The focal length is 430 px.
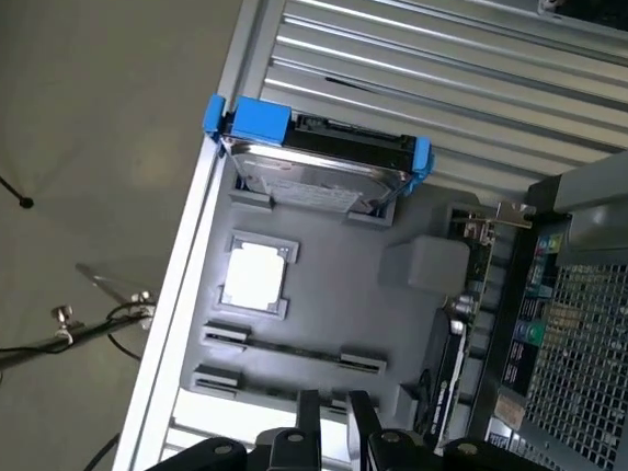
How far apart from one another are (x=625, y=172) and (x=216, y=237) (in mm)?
283

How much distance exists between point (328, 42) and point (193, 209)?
0.621 ft

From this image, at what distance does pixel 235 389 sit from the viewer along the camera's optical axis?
12.89 inches

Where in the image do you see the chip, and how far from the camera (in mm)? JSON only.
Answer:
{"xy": [254, 276], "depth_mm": 342}

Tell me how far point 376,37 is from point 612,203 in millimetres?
231

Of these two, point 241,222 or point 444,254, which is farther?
point 241,222

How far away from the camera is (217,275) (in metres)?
0.35

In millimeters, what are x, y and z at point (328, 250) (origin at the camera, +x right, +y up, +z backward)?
(12, -12, -358)

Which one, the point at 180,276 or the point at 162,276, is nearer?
the point at 180,276

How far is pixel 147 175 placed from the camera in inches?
48.29

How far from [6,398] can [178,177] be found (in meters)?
0.79

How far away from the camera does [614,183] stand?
0.26 m

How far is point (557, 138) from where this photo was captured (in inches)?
14.86

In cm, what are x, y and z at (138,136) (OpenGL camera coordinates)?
(-51.1, 28.9, -123.8)

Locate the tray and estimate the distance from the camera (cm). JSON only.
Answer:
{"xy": [333, 294], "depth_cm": 35.5}

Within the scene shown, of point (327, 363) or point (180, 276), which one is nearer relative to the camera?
point (327, 363)

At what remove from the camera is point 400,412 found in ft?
1.11

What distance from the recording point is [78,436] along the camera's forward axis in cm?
115.2

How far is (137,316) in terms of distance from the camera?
2.524 ft

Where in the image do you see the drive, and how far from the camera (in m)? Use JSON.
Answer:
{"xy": [318, 172], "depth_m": 0.229}
